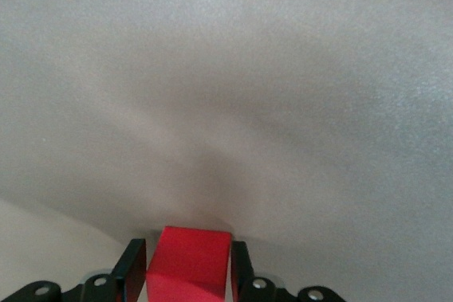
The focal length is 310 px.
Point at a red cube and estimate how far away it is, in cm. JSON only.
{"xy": [187, 272], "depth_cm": 13.4}
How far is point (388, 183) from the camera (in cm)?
12.4
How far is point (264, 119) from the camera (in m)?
0.121
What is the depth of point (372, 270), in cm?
14.2
